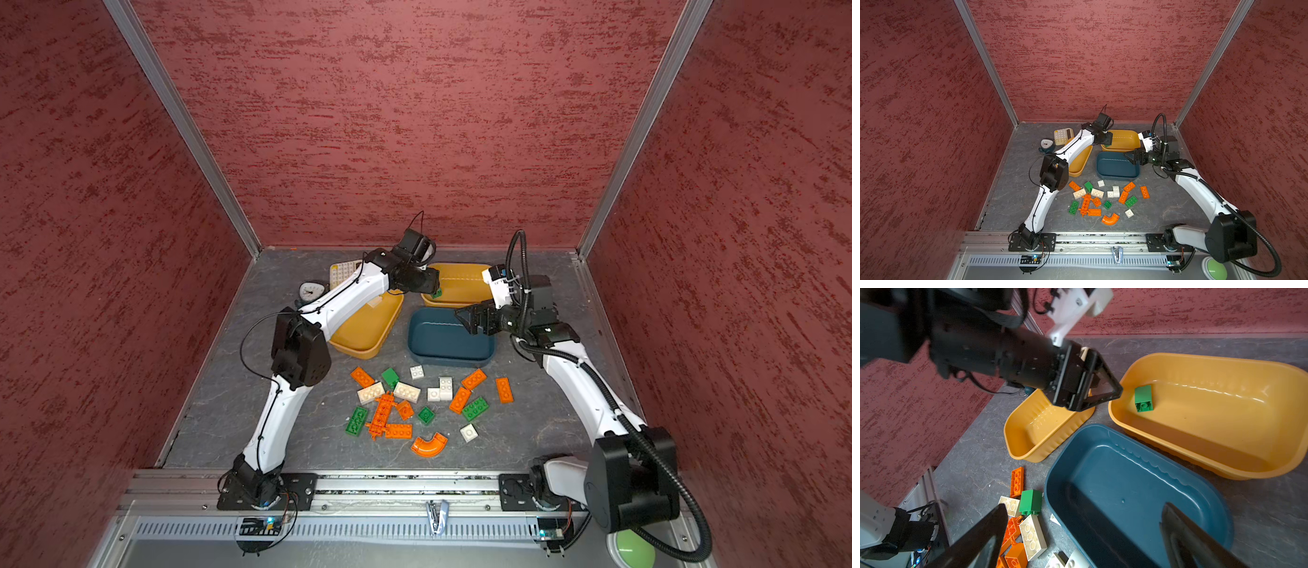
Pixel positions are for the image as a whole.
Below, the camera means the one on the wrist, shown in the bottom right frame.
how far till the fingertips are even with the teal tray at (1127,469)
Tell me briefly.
The axial distance from the jaws to the teal tray at (1127,469) is 16.7 cm.
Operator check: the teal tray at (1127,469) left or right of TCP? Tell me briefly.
To line up with the teal tray at (1127,469), the gripper must shift right.
